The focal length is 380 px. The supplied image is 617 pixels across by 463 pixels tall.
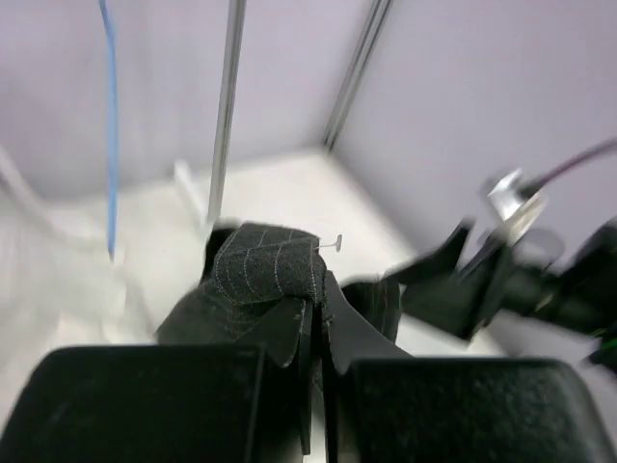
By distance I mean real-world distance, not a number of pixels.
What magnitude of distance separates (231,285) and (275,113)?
33.63 inches

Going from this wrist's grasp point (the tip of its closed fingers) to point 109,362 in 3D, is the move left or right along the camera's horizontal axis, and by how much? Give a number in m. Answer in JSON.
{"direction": "left", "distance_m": 0.020}

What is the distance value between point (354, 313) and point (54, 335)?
513 millimetres

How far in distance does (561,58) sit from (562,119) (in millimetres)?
95

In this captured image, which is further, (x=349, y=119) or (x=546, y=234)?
(x=349, y=119)

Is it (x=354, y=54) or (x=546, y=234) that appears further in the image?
(x=354, y=54)

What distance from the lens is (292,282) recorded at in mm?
115

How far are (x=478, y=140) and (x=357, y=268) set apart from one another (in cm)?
35.6

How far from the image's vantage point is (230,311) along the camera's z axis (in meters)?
0.127

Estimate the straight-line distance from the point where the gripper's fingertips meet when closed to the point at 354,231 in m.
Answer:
0.718

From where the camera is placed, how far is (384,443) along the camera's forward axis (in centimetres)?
3.0

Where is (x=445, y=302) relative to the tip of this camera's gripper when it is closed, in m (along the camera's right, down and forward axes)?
(0.115, 0.042, 0.179)

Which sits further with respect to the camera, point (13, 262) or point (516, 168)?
point (516, 168)

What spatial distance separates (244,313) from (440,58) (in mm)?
796

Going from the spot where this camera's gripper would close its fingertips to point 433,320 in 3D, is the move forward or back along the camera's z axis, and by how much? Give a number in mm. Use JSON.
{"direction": "forward", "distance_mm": 184}

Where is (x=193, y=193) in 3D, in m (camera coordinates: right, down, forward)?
(-0.246, -0.079, 0.771)

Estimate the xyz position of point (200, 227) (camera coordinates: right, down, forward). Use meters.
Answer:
(-0.226, -0.010, 0.749)

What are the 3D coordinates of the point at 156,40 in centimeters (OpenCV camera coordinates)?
(-26.5, -32.4, 63.0)

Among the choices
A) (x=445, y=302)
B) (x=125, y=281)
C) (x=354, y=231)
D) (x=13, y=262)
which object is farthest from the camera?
(x=354, y=231)

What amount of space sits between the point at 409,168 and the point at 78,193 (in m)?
0.715

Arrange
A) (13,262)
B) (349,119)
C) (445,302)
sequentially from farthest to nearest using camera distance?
1. (349,119)
2. (13,262)
3. (445,302)

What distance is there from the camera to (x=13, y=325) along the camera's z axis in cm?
44.8

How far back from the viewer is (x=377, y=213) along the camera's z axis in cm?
92.2

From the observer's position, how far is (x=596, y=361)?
13.47 inches

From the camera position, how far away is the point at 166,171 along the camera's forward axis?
81.6 centimetres

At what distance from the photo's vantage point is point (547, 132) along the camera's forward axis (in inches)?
25.29

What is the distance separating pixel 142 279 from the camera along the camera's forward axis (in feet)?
2.123
